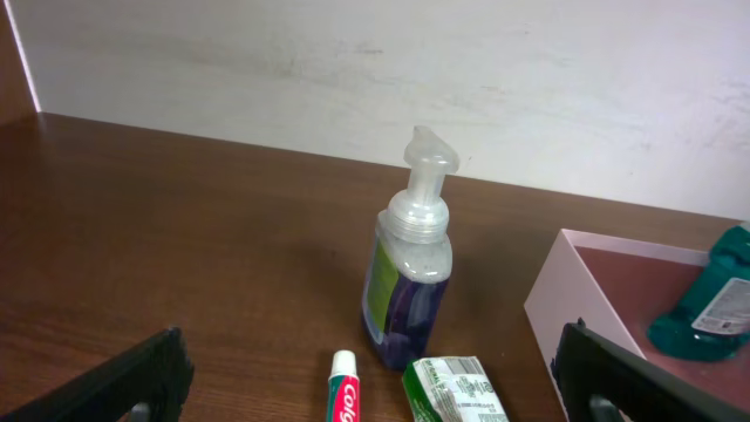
How far must the jaws travel forward to reach the level of the teal mouthwash bottle at 701,332?
[a] 0.283 metres [b] 0.174 metres
b
In the gripper's frame of reference, is the green packet at 451,394 up or down from the jaws' axis, and how much?
[a] 0.135 metres down [b] 0.135 metres up
a
Should the TCP slide left or right to align with the green packet at 451,394?
[a] left [b] right
b
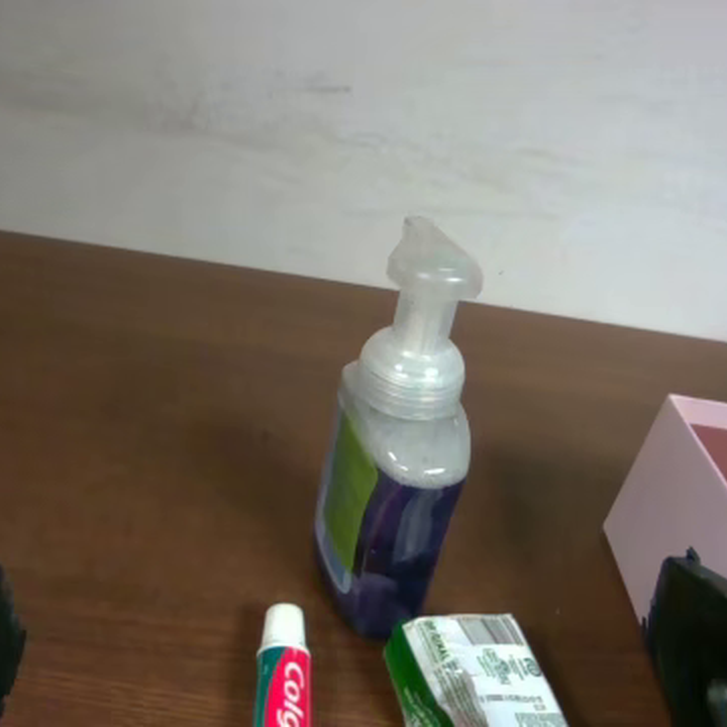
How far must the jaws travel forward to reach the level of the green packet at 469,679?
[a] 0.093 metres [b] 0.045 metres [c] 0.190 metres
a
In the gripper's frame of reference, is the green packet at 469,679 up or down from the jaws' axis, and how much?
[a] 0.135 metres up [b] 0.135 metres down
b
Should the TCP slide left or right to align with the green packet at 469,679?
[a] left [b] right
b
